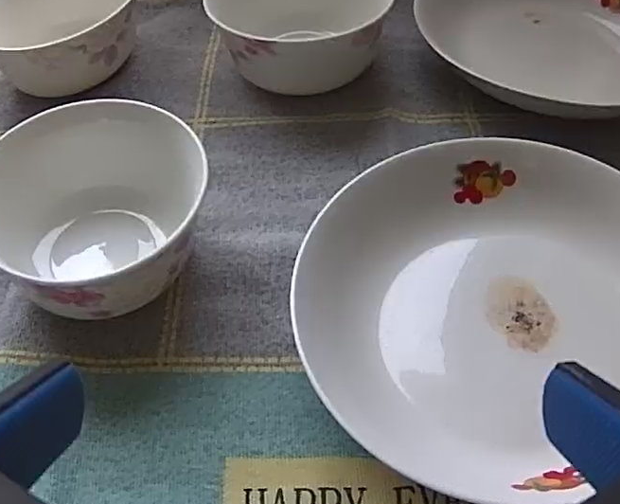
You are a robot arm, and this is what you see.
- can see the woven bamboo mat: nope
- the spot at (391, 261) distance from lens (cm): 31.1
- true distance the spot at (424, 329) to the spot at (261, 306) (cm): 7.2
